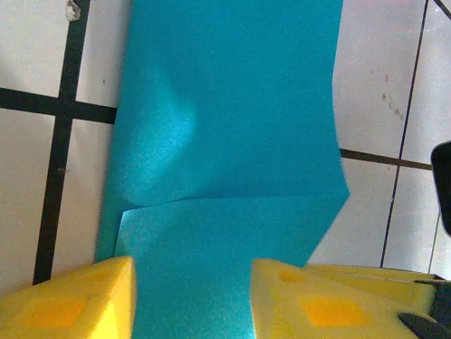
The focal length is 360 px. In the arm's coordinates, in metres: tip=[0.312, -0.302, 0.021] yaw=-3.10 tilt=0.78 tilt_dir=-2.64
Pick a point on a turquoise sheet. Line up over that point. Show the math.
Turquoise sheet: at (225, 178)
Going straight down, the gripper lands at: (165, 260)
Gap right in the image ≈ 0.023 m
Gap up in the image ≈ 0.020 m
Image right, in the arm's axes = (cos(yaw), sin(yaw)) = (cos(-3.10), sin(-3.10)) = (-0.999, -0.042)
Image up, in the arm's axes = (-sin(yaw), cos(yaw)) = (0.042, -0.999)
Move = gap right × image right + gap up × image up = 0.023 × (-0.999, -0.042) + 0.020 × (0.042, -0.999) = (-0.022, -0.021) m
New position = tip + move = (0.312, -0.302) + (-0.022, -0.021) = (0.290, -0.323) m
Distance to move = √((-0.022)² + (-0.021)²) = 0.030 m
Lined up before the move (within 0.02 m)? 0.030 ≥ 0.02, so no
